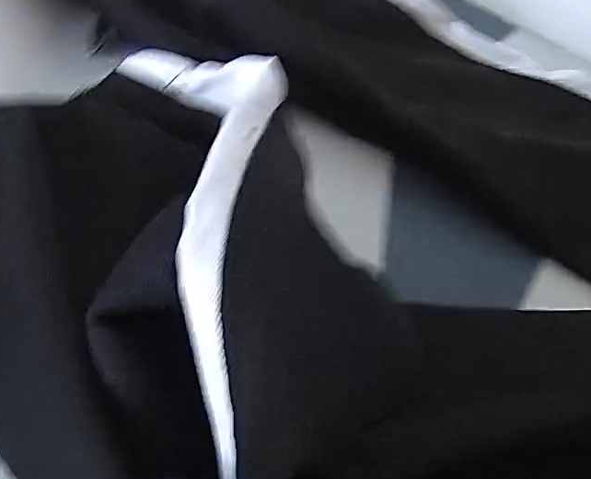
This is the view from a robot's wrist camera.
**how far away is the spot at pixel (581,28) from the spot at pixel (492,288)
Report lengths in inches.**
That's roughly 15.3 inches.

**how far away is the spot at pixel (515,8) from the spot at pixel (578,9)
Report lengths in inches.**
That's roughly 2.3 inches.

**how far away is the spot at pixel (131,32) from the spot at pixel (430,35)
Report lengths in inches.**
That's roughly 8.1 inches.

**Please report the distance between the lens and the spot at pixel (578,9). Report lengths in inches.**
Estimated at 22.1 inches.

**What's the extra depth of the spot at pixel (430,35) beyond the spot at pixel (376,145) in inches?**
Depth difference is 3.6 inches.

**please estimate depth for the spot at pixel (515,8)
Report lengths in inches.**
22.7 inches, roughly.

